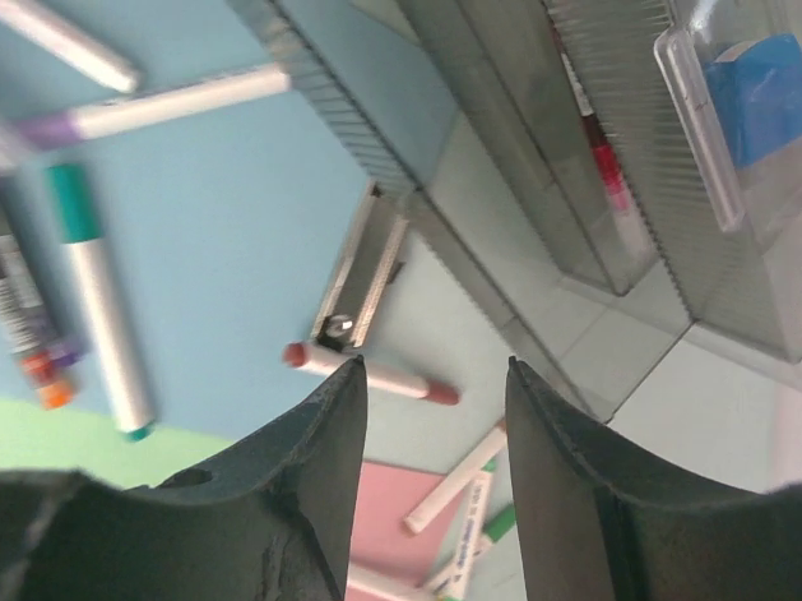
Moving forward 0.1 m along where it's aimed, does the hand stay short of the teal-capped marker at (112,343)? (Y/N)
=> N
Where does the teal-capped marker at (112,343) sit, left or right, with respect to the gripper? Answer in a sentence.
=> The teal-capped marker at (112,343) is positioned to the gripper's left.
